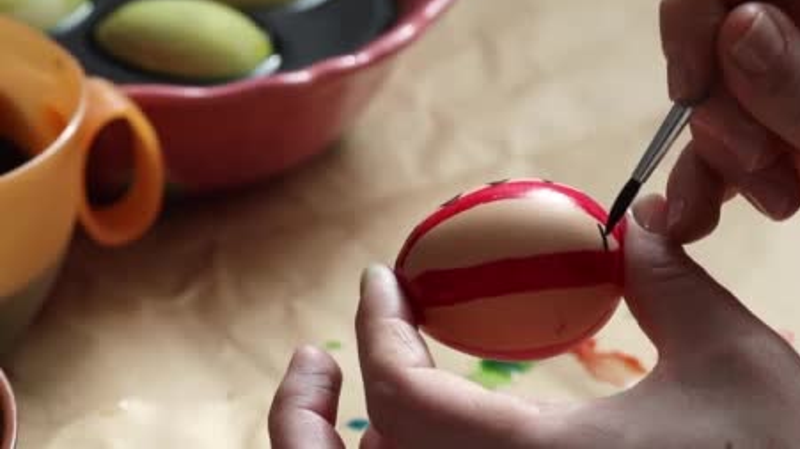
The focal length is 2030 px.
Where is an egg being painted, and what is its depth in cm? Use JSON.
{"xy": [513, 270], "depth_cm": 49.6}
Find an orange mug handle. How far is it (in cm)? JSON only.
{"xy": [144, 171], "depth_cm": 61.0}
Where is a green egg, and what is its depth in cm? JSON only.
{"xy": [185, 38], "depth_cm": 65.2}
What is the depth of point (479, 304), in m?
0.50
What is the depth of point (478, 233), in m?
0.50
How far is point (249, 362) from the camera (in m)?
0.60
